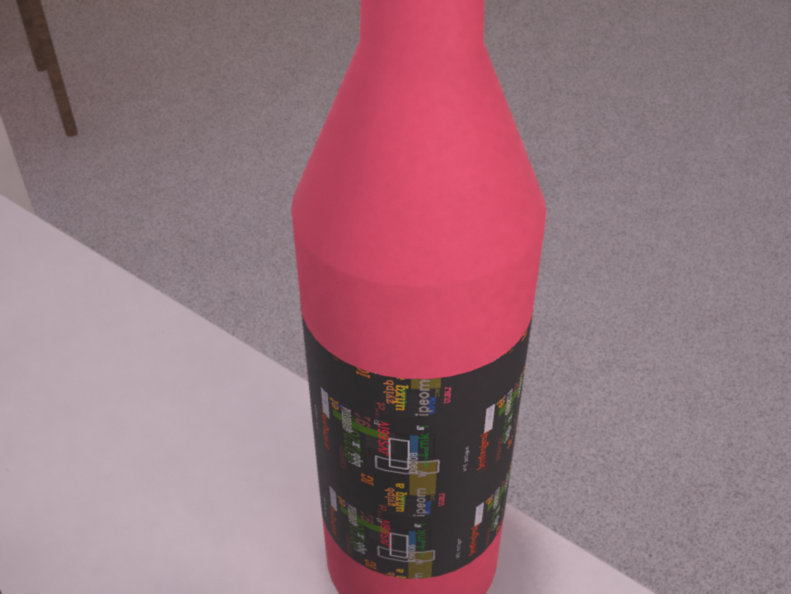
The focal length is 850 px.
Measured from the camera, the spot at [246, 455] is 416 mm away.
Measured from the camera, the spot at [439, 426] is 265 mm away.
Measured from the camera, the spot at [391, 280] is 226 mm away.
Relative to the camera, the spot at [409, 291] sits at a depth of 227 mm.
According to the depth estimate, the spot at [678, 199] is 1820 mm from the camera.
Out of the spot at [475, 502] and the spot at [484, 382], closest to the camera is the spot at [484, 382].
